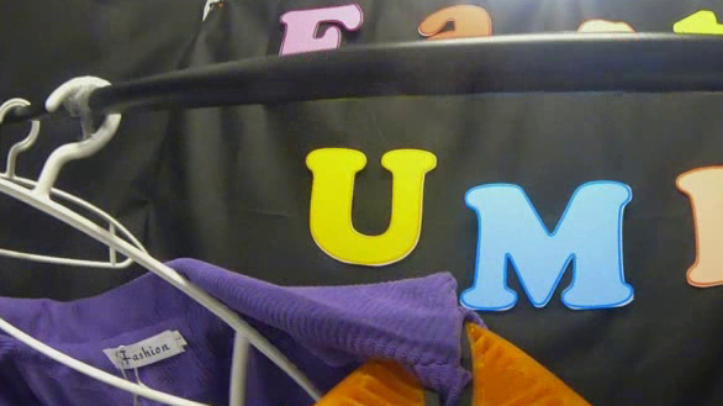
The distance from the camera to point column 670, row 178 is 0.688m.
As far as I can tell, point column 269, row 146 is 1.082m from the camera.
The actual distance between point column 670, row 178 and point column 248, row 126 is close to 1.124m.
In this photo, of point column 347, row 107 and point column 610, row 179, the one closer to the camera is point column 610, row 179.
